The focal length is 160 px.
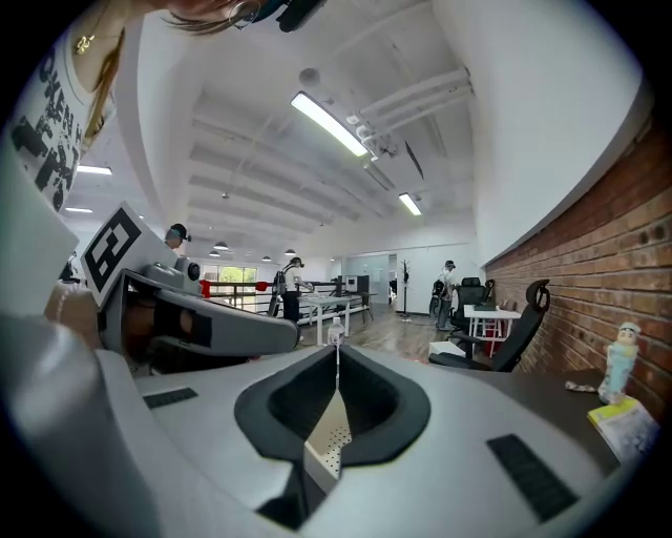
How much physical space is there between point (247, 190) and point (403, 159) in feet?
13.788

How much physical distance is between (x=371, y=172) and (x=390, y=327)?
3.297 meters

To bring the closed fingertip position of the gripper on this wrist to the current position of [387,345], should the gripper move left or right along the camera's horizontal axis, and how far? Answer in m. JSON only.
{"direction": "right", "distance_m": 0.872}

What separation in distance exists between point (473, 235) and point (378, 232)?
10.045 feet

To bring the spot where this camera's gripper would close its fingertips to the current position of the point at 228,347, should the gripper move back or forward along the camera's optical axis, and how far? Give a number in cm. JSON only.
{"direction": "back", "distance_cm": 2.8}

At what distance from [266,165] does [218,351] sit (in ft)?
13.689

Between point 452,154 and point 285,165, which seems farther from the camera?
point 285,165

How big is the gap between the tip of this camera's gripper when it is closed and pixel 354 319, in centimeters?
450.1

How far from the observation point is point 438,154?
212.5cm

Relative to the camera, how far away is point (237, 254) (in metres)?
5.402

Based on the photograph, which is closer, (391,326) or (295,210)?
(391,326)

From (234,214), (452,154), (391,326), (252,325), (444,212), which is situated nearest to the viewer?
(252,325)

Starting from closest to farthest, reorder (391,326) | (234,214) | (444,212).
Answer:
(391,326), (444,212), (234,214)

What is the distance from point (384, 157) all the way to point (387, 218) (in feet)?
11.897

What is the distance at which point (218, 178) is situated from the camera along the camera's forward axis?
3248 millimetres

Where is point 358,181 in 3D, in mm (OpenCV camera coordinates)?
(510, -2194, 3683)

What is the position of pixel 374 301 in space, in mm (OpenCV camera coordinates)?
(1301, 1178, 5586)

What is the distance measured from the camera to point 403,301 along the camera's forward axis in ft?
15.874

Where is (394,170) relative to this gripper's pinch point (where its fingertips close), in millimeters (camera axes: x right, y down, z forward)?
(900, -1614, 2119)

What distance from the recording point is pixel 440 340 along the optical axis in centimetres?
245.6

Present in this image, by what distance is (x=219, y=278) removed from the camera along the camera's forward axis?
507.4 cm

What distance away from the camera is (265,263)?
560.8cm

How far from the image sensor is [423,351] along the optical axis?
7.054ft

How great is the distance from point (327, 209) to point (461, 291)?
14.479 feet

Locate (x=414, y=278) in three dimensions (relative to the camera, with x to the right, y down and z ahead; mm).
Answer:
(2386, 331, 4704)

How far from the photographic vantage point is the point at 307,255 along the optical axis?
608.1 cm
